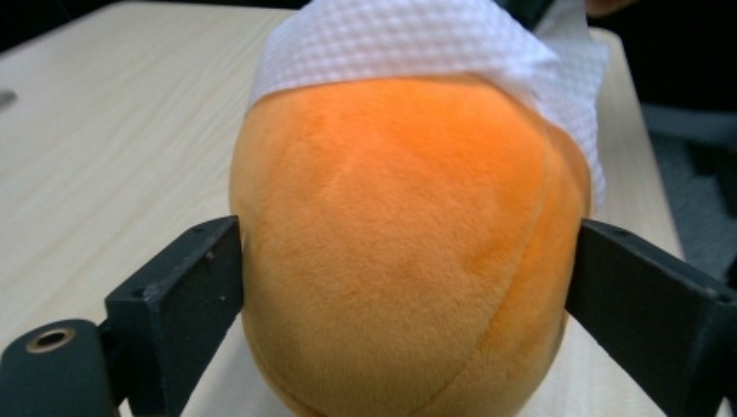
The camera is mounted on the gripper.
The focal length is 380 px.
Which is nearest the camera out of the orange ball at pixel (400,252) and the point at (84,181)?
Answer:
The orange ball at pixel (400,252).
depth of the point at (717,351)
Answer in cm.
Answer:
6.2 centimeters.
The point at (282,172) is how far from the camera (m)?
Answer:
0.084 meters.
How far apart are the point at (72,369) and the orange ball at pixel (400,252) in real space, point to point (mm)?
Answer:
54 millimeters.
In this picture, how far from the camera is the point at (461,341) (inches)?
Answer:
2.9 inches.
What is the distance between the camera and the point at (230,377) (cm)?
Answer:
15.3 centimeters.
